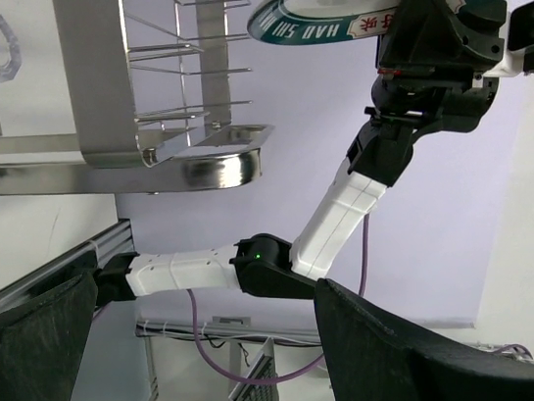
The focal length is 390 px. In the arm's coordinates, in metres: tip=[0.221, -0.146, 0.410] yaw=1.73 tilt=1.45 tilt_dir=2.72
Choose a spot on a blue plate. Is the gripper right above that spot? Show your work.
Blue plate: pixel (280, 22)
Where the gripper would land: left of the image
Offset right in the image ≈ 0.173 m
Offset up in the image ≈ 0.223 m
Image right, in the arm's axes = (cos(yaw), sin(yaw)) = (cos(1.73), sin(1.73)) = (-0.159, 0.987)
Image up, in the arm's axes = (-sin(yaw), cos(yaw)) = (-0.987, -0.159)
Move = offset right × image right + offset up × image up = 0.173 × (-0.159, 0.987) + 0.223 × (-0.987, -0.159) = (-0.248, 0.135) m
Target = tip + move = (0.221, -0.146) + (-0.248, 0.135) = (-0.027, -0.011) m
Distance to move = √((-0.248)² + 0.135²) = 0.282 m
Lined up (within 0.02 m)? 0.282 ≥ 0.02, so no
